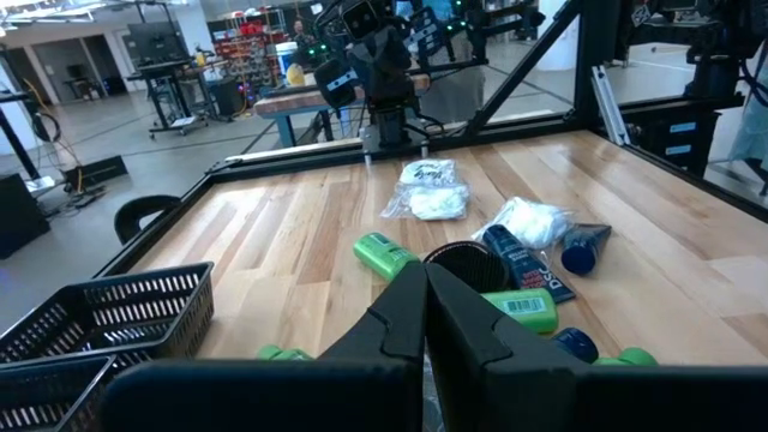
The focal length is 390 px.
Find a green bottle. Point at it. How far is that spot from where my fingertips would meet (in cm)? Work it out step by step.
Where the fingertips would meet: pixel (422, 287), depth: about 11.0 cm
Green bottle: pixel (379, 252), depth: about 40.3 cm
Forward = object depth - fingertip depth = 40.3 - 11.0 = 29.3 cm
Right of the fingertips: about -1.7 cm
Down from the fingertips: about 1.5 cm
Straight-line distance = sqrt(forward^2 + right^2 + down^2) = sqrt(29.3^2 + (-1.7)^2 + 1.5^2) = 29.4 cm
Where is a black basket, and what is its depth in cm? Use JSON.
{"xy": [135, 317], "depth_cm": 39.0}
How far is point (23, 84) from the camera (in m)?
3.791
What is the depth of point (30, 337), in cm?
33.8
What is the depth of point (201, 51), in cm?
413.3
